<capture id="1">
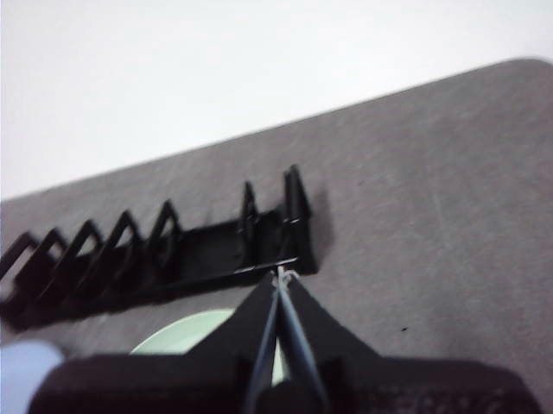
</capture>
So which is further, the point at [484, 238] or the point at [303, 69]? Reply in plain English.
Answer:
the point at [303, 69]
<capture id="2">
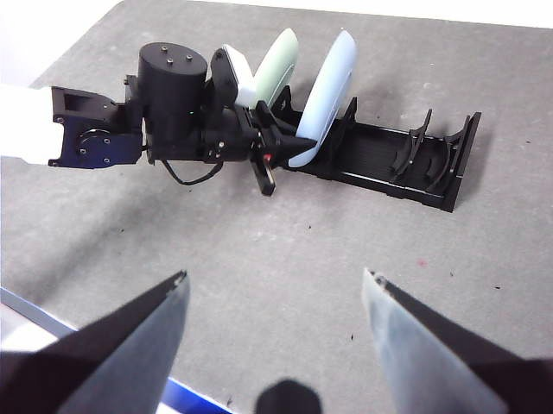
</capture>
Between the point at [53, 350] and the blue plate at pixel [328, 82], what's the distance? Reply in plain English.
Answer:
My estimate is 17.1 in.
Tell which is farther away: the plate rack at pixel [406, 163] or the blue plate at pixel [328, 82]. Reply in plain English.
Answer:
Looks like the plate rack.
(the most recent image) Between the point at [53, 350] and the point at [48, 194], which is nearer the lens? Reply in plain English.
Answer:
Closer: the point at [53, 350]
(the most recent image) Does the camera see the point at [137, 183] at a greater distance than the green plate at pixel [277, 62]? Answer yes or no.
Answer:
Yes.
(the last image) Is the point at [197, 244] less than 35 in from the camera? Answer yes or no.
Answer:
Yes.
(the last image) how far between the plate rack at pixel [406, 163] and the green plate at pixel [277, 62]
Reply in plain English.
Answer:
I'd say 9.1 in.
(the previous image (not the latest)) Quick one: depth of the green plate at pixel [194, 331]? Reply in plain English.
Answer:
Somewhere near 15.5 in.
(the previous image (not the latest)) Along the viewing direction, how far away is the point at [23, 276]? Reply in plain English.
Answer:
19.0 in or so.
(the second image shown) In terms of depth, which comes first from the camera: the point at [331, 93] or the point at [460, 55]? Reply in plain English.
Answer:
Looks like the point at [331, 93].
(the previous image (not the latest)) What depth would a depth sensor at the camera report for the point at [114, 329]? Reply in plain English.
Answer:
Looks like 17.7 in.
